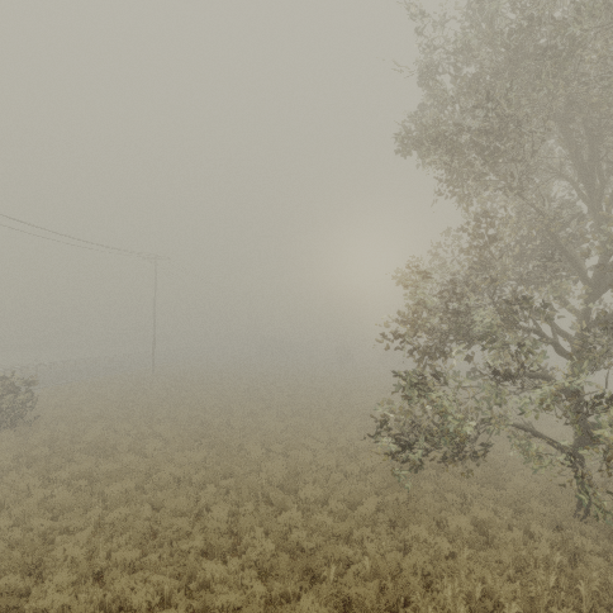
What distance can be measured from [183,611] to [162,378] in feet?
107

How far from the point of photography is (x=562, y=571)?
7880mm

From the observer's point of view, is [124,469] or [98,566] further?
[124,469]

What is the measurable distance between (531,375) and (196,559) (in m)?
9.47

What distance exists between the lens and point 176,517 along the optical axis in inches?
422

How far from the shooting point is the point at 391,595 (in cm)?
736

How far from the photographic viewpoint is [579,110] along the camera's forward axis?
10.3 metres

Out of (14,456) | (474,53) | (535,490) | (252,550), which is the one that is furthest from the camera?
(14,456)

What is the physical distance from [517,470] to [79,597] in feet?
47.4

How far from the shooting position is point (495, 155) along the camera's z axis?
1067 cm

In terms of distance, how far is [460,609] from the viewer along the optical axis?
6.76 meters

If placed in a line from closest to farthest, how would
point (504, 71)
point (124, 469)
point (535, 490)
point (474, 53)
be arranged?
point (504, 71), point (474, 53), point (535, 490), point (124, 469)

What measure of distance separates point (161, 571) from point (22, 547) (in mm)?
3076

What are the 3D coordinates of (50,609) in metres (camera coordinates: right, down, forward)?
(-4.73, 5.61, 7.05)

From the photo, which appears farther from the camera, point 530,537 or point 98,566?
point 530,537

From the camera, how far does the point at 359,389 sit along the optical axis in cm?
3247

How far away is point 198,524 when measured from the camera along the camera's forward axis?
9.31 metres

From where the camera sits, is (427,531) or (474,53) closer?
(427,531)

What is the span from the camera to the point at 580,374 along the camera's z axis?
832 cm
